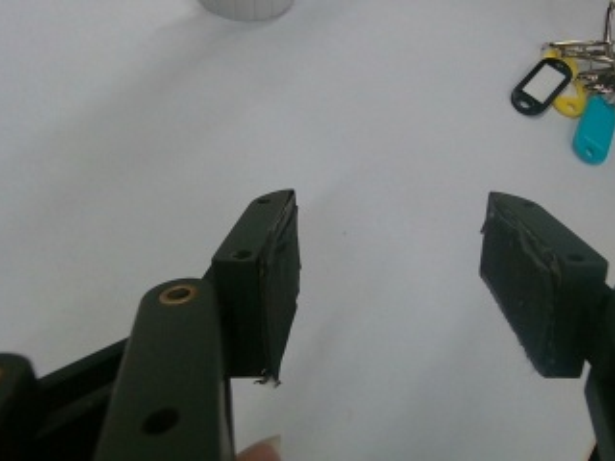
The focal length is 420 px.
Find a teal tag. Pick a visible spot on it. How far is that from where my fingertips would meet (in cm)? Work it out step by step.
Where the fingertips would meet: pixel (383, 212), depth: about 10.8 cm
Teal tag: pixel (598, 121), depth: about 23.9 cm
Ahead = object depth - fingertip depth = 23.9 - 10.8 = 13.1 cm
Right of the fingertips: about 13.0 cm
Down from the fingertips: about -5.8 cm
Total distance = sqrt(ahead^2 + right^2 + down^2) = sqrt(13.1^2 + 13.0^2 + (-5.8)^2) = 19.3 cm
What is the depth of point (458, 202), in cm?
20.8
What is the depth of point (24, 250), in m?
0.163
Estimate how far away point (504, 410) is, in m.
0.172
